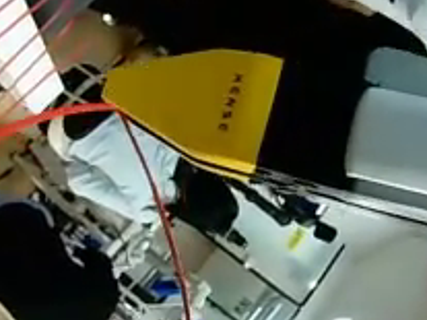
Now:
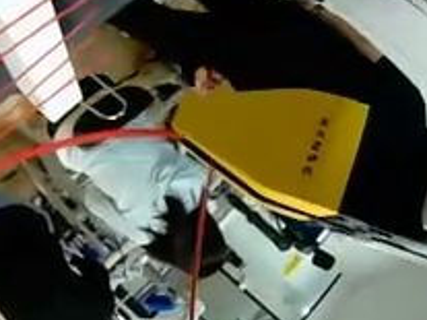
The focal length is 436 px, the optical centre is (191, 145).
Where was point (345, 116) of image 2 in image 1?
[259, 71]
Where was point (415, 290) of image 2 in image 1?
[413, 254]
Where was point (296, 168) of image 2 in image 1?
[213, 126]
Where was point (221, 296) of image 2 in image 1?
[228, 276]
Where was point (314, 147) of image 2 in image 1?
[229, 104]
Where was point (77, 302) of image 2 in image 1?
[81, 294]
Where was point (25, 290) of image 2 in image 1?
[29, 287]
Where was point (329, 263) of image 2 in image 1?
[330, 235]
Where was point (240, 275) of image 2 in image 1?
[244, 254]
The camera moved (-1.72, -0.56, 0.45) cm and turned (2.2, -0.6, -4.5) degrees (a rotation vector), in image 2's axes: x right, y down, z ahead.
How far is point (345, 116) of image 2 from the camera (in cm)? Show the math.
Match in image 1: (259, 71)
Lens distortion: too large to triangulate
Depth ≈ 9.6 cm
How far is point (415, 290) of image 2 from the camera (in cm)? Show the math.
Match in image 1: (413, 254)
Lens distortion: too large to triangulate
Depth ≈ 347.9 cm
